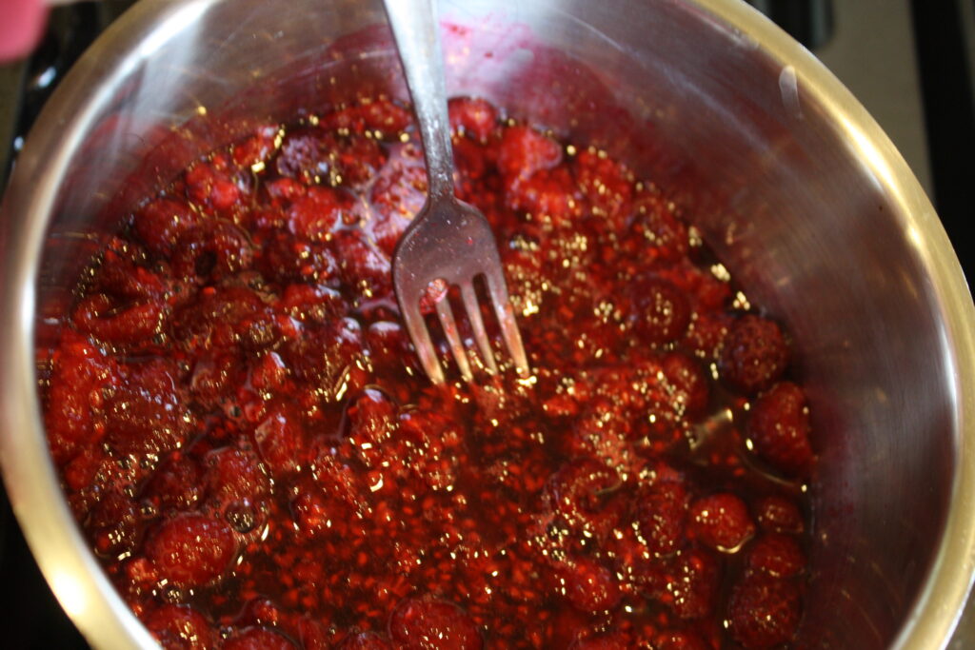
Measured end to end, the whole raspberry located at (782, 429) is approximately 2.0 cm.
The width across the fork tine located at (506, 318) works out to 0.4 cm.
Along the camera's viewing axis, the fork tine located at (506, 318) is 30.9 cm out.
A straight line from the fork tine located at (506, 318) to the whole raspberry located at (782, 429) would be 6.3 cm long.
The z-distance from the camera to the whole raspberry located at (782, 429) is 31.0 cm.
